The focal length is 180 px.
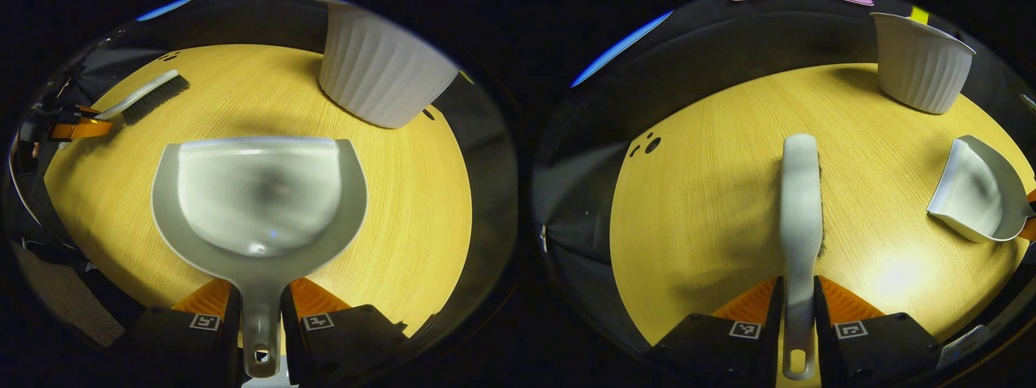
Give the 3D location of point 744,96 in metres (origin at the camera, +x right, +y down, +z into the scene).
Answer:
(-0.085, -0.270, 0.367)

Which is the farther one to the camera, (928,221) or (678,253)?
(678,253)

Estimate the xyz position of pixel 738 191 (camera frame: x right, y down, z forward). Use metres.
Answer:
(-0.053, -0.003, 0.239)

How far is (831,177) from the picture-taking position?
0.719 feet

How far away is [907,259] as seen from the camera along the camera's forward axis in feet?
0.484

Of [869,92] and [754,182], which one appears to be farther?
[869,92]

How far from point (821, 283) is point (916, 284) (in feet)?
0.412

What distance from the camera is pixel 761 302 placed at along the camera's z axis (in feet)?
0.335

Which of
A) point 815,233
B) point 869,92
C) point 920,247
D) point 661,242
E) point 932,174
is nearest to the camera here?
point 815,233

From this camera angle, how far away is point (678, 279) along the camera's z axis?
0.641 feet

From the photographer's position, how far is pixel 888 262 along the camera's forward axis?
0.501 ft

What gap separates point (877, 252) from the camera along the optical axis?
162 millimetres

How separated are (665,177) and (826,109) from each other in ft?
1.089

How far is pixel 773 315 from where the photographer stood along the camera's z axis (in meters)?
0.086

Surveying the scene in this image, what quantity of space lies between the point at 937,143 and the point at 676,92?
59.6cm

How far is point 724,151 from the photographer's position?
0.934 feet

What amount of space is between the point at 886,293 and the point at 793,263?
12.7 cm

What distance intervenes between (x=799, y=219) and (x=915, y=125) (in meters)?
0.307

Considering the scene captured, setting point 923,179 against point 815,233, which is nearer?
point 815,233

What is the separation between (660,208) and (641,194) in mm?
92

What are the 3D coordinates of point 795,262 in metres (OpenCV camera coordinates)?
(0.012, 0.055, 0.117)

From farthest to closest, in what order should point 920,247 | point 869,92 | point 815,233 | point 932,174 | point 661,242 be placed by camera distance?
point 869,92
point 661,242
point 932,174
point 920,247
point 815,233

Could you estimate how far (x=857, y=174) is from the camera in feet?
0.698
